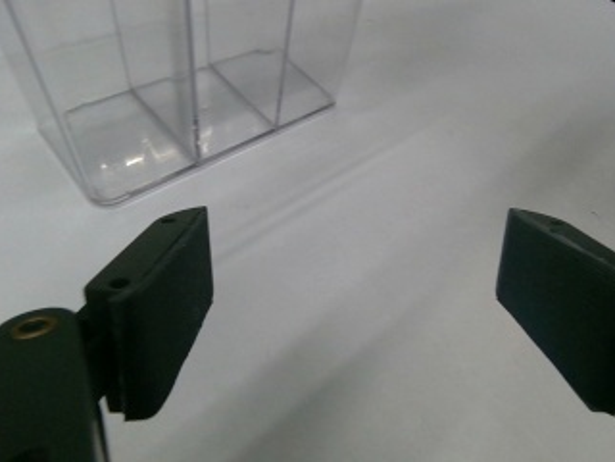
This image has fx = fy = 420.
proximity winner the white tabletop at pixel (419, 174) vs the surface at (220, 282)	the surface at (220, 282)
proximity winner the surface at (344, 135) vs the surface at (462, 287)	the surface at (462, 287)
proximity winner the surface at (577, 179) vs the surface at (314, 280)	the surface at (314, 280)
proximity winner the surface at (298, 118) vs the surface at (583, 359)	the surface at (583, 359)
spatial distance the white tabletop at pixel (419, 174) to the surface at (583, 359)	13.4 cm
